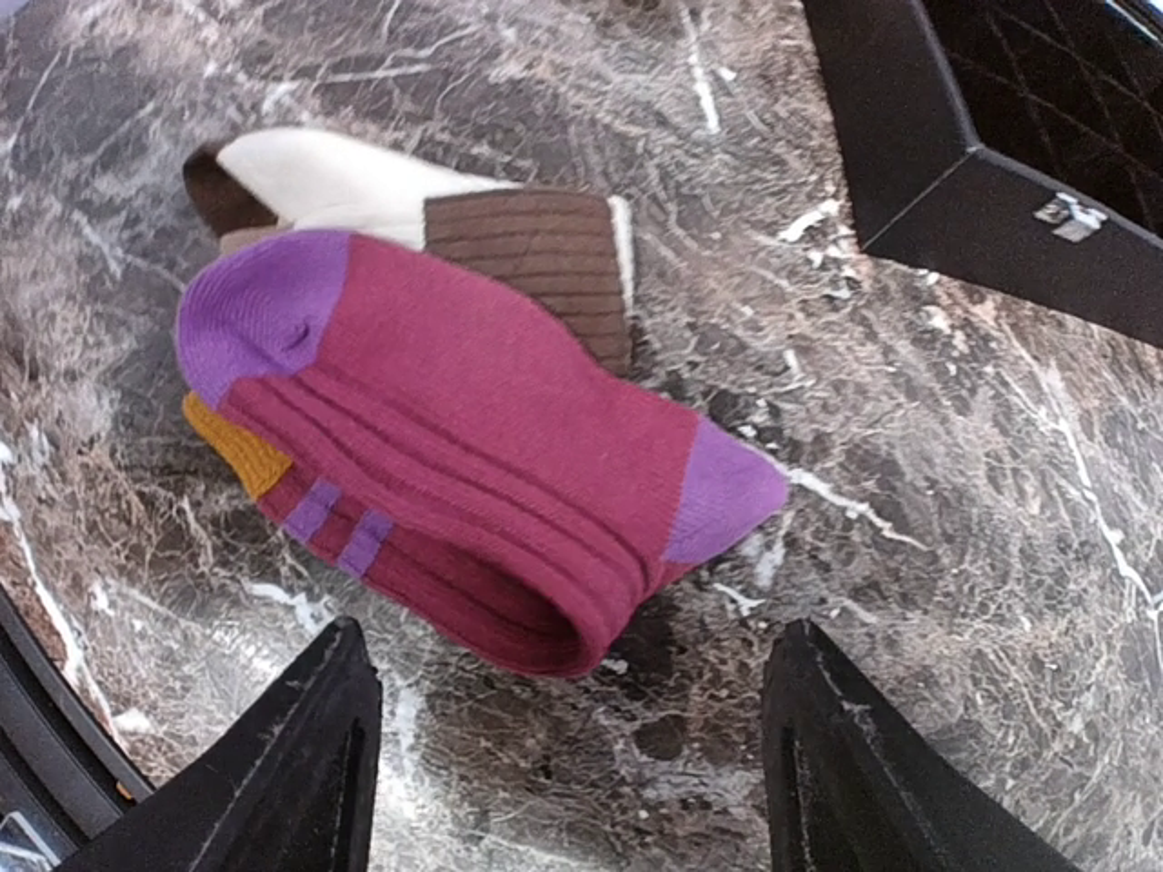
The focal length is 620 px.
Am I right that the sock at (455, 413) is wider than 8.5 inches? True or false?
False

